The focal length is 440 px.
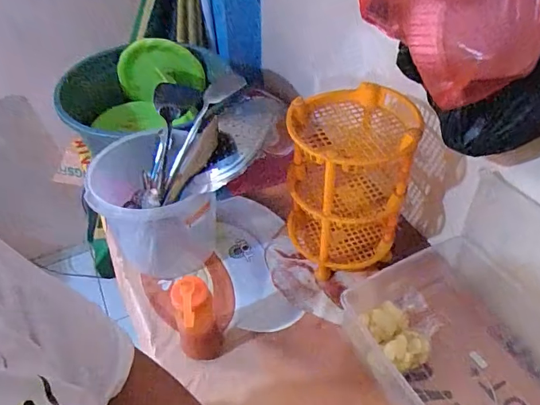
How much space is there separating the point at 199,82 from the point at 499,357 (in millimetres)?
933

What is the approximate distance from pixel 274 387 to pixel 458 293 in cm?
40.5

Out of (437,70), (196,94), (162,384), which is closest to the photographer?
(162,384)

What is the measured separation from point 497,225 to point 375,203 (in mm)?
218

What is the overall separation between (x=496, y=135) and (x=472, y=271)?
1.068ft

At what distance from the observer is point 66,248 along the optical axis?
1.61 metres

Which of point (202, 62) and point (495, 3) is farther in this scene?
point (202, 62)

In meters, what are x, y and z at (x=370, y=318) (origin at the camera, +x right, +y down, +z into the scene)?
(0.183, 0.211, 0.798)

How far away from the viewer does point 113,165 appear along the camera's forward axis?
0.93 meters

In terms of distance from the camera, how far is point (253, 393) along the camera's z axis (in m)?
0.77

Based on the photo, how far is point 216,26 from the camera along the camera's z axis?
5.264 ft

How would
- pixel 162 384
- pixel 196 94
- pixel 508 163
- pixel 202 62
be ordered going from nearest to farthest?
pixel 162 384, pixel 508 163, pixel 196 94, pixel 202 62

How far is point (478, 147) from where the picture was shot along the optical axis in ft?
2.17

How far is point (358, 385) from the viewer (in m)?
0.74

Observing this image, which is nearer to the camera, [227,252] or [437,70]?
[437,70]

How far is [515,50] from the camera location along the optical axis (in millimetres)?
493

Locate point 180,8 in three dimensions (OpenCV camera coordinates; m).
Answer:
(-0.341, -0.737, 1.666)

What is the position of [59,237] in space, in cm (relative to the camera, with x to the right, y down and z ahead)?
(-77.7, 13.0, 161.8)

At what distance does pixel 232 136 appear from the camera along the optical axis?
76.2cm

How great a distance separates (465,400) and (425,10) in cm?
63.5

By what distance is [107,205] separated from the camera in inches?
30.49

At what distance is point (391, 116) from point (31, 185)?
1.33 m

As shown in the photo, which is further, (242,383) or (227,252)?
(227,252)
